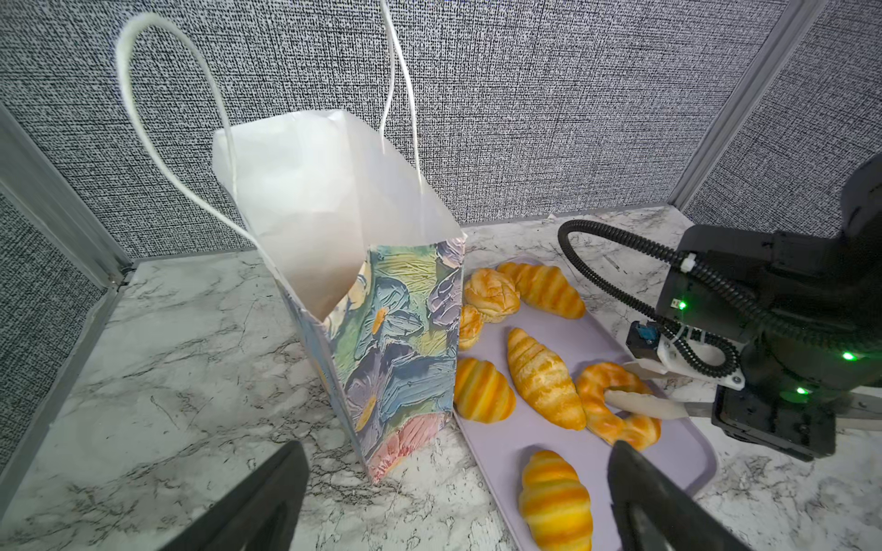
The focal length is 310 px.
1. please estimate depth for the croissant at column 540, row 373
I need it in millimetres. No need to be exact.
379
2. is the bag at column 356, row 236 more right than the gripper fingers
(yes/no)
no
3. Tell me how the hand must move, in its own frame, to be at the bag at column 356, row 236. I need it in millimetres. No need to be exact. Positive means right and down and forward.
-115, +34, +301
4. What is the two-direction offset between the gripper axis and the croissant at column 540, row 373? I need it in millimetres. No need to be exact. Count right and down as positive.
+109, +176
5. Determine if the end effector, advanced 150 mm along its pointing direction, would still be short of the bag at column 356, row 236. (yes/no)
yes
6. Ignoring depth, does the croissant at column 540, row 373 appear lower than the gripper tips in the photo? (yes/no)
no
